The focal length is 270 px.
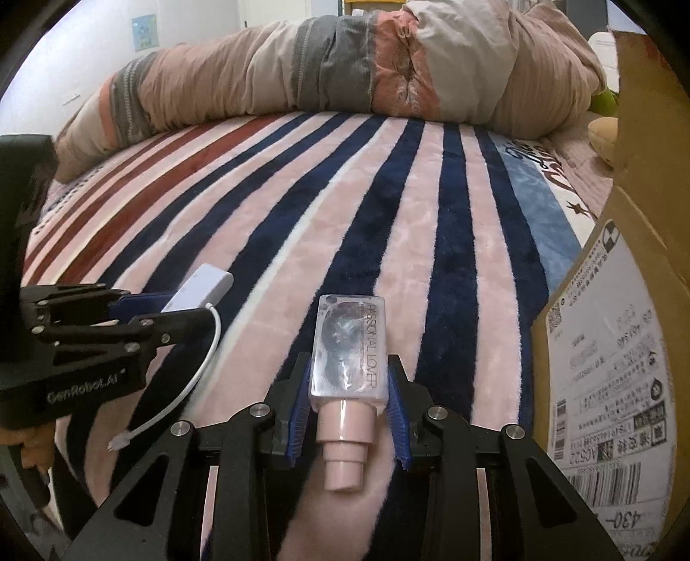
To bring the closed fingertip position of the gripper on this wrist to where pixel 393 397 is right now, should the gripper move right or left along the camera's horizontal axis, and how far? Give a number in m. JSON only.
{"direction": "right", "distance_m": 0.018}

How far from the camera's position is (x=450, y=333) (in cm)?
14.1

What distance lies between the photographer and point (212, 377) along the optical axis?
0.127 metres

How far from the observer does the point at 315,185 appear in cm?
24.1

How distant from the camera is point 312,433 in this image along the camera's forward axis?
0.109 m

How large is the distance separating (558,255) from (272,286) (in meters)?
0.239

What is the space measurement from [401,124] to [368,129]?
0.257 feet

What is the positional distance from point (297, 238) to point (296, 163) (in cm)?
14.2

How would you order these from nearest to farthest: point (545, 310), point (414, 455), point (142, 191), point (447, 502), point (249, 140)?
point (447, 502) < point (414, 455) < point (545, 310) < point (142, 191) < point (249, 140)

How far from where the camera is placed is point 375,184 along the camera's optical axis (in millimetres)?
243

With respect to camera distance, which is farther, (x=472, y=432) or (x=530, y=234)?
(x=530, y=234)

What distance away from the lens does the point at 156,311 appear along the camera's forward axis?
14.3 cm

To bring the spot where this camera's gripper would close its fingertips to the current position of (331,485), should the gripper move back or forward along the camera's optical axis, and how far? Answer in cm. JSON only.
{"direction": "back", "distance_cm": 4.6}

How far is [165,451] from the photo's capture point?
0.178ft

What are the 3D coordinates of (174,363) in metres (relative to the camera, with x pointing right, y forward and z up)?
(-0.100, 0.130, -0.041)

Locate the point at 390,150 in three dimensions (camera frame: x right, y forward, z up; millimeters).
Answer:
(60, 306, 187)

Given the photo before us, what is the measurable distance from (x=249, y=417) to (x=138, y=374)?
51 millimetres

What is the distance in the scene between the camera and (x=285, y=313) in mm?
153

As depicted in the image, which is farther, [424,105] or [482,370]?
[424,105]

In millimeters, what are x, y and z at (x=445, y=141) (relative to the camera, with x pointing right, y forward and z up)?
(157, 345, 240)

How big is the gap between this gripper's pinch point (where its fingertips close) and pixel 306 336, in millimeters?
29

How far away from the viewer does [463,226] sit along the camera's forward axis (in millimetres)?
202

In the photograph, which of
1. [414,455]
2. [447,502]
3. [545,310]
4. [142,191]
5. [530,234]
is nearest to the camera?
[447,502]

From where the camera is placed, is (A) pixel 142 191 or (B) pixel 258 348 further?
(A) pixel 142 191

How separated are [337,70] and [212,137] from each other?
262 millimetres

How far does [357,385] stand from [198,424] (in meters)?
0.086

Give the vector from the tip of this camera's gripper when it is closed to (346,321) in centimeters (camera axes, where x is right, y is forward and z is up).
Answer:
(0.0, 0.0, 2.3)
